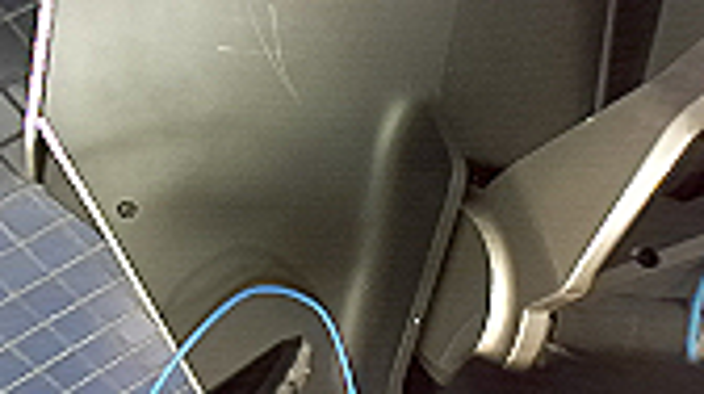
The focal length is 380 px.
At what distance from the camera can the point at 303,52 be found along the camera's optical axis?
22.5 cm

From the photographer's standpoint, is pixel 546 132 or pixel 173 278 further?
pixel 546 132

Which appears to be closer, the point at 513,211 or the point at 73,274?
the point at 513,211

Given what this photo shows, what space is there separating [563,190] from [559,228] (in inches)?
0.75

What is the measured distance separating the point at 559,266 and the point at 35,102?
267 mm

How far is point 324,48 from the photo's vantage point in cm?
22.8

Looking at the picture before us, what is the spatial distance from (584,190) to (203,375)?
0.24 m

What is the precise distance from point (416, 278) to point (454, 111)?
0.14 metres

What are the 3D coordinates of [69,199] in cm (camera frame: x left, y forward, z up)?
(15.2, 20.5, 0.5)

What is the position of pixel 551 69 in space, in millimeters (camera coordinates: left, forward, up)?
(-176, 323, 120)

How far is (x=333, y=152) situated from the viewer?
0.791ft

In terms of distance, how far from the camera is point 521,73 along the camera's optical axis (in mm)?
314

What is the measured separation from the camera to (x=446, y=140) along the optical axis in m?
0.23

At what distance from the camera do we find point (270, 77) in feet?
0.72

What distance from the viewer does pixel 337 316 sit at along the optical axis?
0.845 ft

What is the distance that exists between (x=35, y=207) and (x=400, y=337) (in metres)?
0.48

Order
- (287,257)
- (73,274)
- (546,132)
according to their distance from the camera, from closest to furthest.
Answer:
(287,257) < (546,132) < (73,274)

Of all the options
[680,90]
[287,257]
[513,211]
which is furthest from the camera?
[287,257]

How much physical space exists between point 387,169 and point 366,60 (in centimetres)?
7.0

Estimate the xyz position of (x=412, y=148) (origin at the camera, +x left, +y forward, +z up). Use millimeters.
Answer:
(-42, 243, 38)

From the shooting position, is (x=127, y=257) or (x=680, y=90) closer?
(x=680, y=90)

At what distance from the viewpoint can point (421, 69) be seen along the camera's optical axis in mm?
250

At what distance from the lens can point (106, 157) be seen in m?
0.20
